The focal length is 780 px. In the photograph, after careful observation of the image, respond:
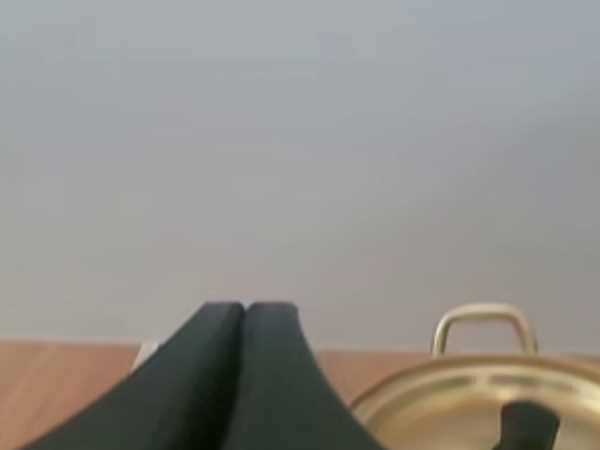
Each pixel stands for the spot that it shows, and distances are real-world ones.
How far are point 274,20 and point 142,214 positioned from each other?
15.6 cm

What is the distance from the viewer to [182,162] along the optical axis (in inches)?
19.54

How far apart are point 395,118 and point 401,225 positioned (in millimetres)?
73

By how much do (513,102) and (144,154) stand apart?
9.16 inches

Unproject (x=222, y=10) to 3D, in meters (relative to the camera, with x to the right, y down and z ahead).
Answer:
(-0.046, -0.128, 0.453)

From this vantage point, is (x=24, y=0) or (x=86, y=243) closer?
(x=24, y=0)

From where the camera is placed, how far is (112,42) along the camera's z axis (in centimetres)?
46.7

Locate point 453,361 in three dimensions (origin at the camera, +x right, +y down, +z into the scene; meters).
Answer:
(0.077, 0.067, 0.395)

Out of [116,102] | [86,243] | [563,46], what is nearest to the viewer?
[563,46]

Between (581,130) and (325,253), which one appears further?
(325,253)

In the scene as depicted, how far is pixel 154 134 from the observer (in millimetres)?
490

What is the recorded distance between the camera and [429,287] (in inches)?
20.46

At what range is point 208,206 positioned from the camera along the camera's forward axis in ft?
1.667

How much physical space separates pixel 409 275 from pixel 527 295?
0.260 ft

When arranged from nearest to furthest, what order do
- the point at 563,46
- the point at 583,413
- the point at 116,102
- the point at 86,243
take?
1. the point at 583,413
2. the point at 563,46
3. the point at 116,102
4. the point at 86,243

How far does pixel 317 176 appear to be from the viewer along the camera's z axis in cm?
49.3

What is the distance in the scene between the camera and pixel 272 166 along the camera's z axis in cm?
49.3

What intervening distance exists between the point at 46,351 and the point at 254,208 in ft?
0.586

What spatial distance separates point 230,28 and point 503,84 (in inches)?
6.60

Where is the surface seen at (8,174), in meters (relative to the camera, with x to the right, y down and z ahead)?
(-0.189, -0.034, 0.510)

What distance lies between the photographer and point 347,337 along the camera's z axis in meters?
0.541

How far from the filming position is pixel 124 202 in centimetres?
51.2

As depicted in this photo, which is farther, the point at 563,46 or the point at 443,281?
the point at 443,281
